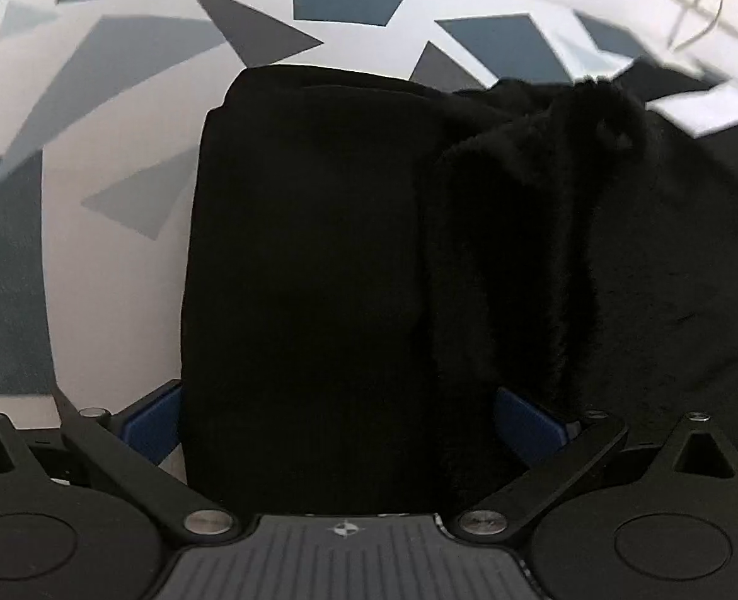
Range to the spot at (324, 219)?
13.5 cm.
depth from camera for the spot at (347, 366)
13.0 cm.
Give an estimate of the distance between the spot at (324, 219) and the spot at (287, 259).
1.6 cm.
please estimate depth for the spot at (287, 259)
13.2 cm.
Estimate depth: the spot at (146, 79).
21.3 cm.
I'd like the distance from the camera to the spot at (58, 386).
14.1 cm.
